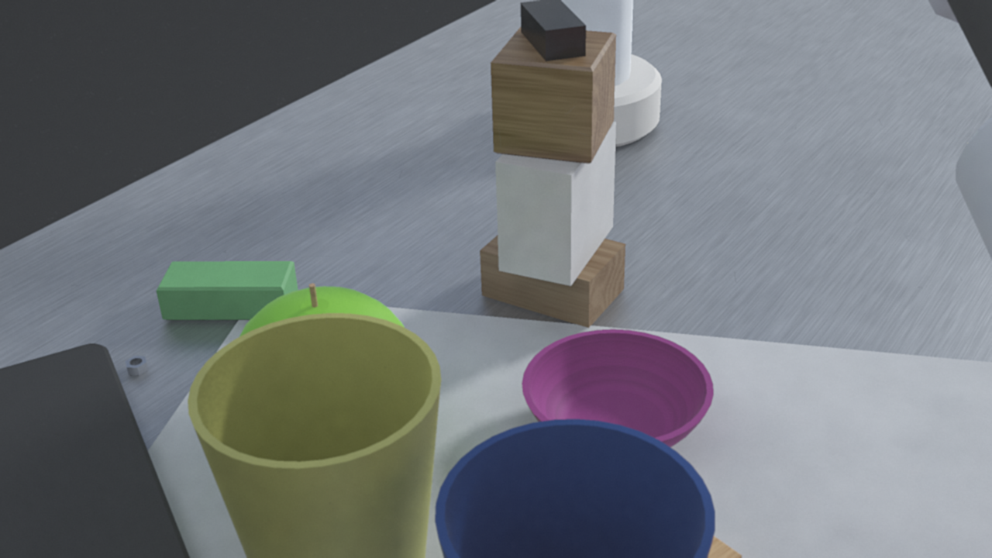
Is the gap between the camera and the bowl at x=620, y=383 smaller than 100 cm?
Answer:
Yes
How far back from the lens is pixel x=241, y=246? A rough figure will do.
Answer:
About 66 cm
Need the closer of the block at x=222, y=288 and pixel x=817, y=208 to the camera.
Answer:
The block at x=222, y=288
Find which of pixel x=70, y=95 and pixel x=67, y=447 lies farther from the camera.
Answer:
Pixel x=70, y=95
What's the 3D distance pixel x=241, y=246 to the block at x=222, y=288? A rough figure will do.
Answer:
About 8 cm
Using depth, how far is the bowl at x=620, y=383 from pixel x=817, y=208? A rough figure will do.
Answer:
About 22 cm
